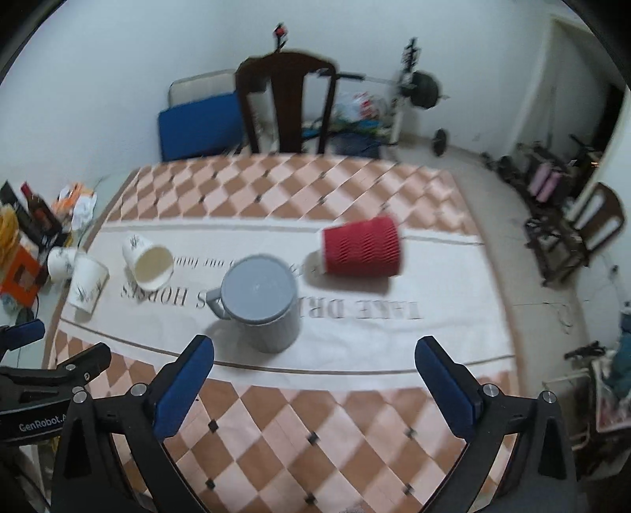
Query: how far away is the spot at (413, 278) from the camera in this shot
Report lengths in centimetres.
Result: approx. 35.2 cm
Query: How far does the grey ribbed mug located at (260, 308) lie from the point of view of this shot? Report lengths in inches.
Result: approx. 8.4 in
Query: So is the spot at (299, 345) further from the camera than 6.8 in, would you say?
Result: yep
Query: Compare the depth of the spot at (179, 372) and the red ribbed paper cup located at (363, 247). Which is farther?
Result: the red ribbed paper cup located at (363, 247)
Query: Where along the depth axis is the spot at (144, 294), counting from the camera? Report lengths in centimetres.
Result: approx. 31.8 cm
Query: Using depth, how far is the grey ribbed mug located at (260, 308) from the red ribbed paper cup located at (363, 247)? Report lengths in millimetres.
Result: approx. 150 mm
